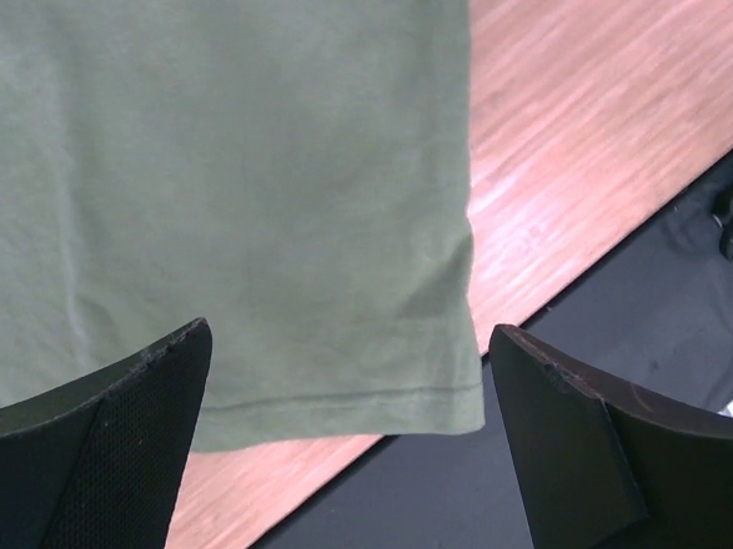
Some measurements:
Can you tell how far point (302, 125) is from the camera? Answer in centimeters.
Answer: 21.3
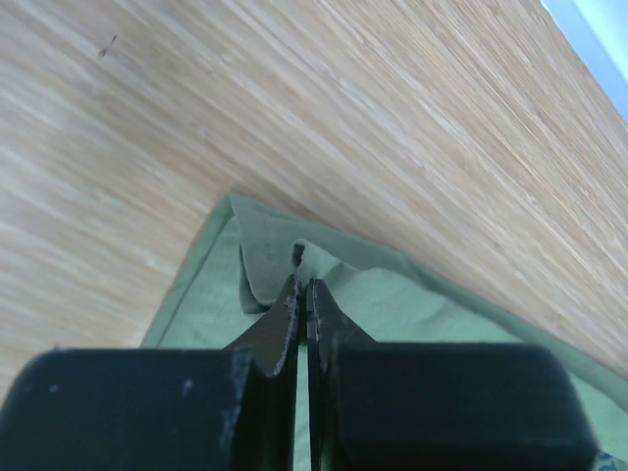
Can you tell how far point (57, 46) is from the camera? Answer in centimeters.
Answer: 17.5
